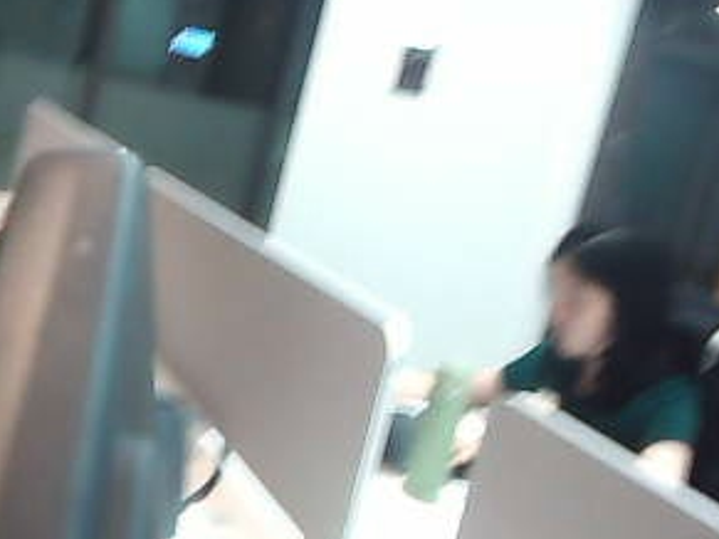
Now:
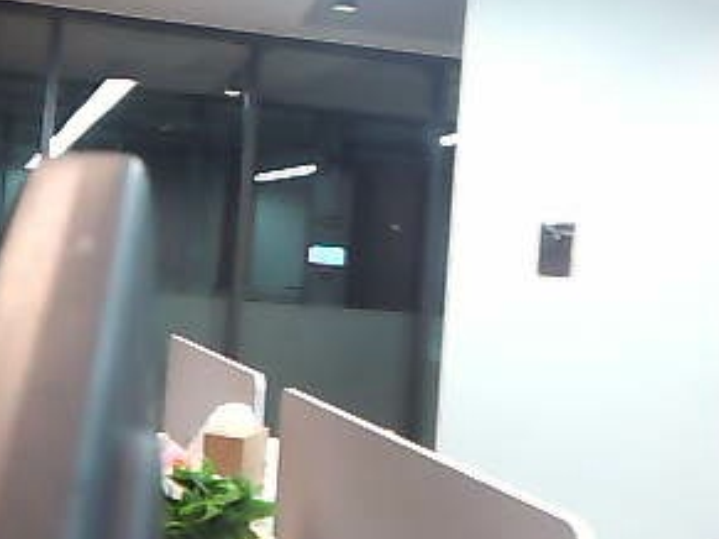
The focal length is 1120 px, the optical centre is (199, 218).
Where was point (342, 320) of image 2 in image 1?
[198, 105]
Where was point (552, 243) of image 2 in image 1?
[410, 64]
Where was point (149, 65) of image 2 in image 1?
out of view
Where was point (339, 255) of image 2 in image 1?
[205, 43]
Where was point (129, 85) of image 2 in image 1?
out of view
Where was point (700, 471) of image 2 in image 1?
[504, 289]
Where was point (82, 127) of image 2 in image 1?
out of view
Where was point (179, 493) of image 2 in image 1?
hidden
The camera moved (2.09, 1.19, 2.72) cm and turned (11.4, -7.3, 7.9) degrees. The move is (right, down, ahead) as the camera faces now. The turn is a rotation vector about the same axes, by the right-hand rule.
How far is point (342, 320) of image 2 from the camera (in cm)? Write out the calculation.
Match in image 1: (198, 105)
Lens distortion: small
Corrected for the turn = (198, 105) rotated by (-11.4, 7.3, -7.9) degrees = (341, 319)
Parallax in x = 341 - 342 = -1 px, too small to triangulate
Depth by eye ~ 560.8 cm
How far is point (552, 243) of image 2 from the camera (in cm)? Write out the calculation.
Match in image 1: (410, 64)
Lens distortion: small
Corrected for the turn = (410, 64) rotated by (-11.4, 7.3, -7.9) degrees = (551, 248)
Parallax in y = 248 - 243 = 5 px, too small to triangulate
Depth by eye ~ 390.6 cm
